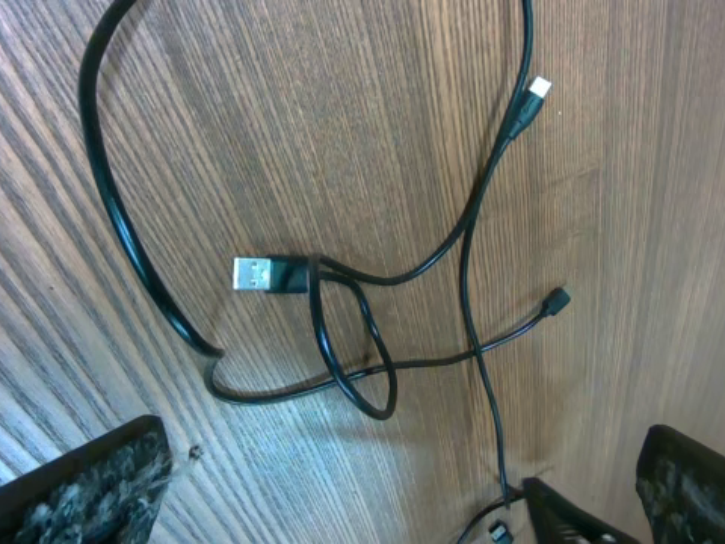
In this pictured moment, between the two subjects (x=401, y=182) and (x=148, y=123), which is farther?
(x=401, y=182)

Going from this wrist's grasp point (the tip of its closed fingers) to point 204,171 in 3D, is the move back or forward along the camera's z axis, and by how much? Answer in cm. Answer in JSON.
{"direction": "forward", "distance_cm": 7.5}

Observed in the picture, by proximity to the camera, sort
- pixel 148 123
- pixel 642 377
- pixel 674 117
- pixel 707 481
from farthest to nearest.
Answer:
pixel 642 377 > pixel 674 117 > pixel 148 123 > pixel 707 481

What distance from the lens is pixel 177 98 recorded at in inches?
6.16

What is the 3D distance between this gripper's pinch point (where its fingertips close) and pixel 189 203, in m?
0.12

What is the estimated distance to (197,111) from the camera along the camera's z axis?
16.0 centimetres

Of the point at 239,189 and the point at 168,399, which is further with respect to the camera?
the point at 168,399

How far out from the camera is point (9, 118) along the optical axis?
14.2cm

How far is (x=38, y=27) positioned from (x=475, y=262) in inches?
7.34

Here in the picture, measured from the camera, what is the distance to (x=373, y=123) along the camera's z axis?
0.616ft

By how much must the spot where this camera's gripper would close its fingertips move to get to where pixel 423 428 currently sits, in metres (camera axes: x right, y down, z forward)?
(0.027, 0.057, 0.188)

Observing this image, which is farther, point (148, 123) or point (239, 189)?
point (239, 189)

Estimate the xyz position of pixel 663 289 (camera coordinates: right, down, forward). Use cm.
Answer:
(22.3, 1.3, 34.1)

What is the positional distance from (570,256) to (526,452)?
0.16 m

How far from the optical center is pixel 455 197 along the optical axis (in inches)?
8.65

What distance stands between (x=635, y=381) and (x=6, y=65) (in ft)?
1.41

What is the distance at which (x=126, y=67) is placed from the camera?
0.15 meters

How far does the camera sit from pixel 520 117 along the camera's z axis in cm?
21.4

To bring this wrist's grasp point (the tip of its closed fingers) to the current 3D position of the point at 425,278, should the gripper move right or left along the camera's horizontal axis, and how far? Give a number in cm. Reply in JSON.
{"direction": "right", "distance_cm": 2.2}

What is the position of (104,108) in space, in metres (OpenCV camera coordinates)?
(-0.075, -0.048, 0.150)

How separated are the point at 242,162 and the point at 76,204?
0.169 feet

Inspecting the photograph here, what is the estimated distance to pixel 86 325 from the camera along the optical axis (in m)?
0.17

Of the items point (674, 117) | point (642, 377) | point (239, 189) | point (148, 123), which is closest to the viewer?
point (148, 123)

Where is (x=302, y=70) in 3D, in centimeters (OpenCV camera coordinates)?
(-2.0, -6.8, 16.8)

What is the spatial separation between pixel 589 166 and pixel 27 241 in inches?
9.61

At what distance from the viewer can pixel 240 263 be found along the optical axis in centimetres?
18.8

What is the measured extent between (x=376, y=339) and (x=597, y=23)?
177 millimetres
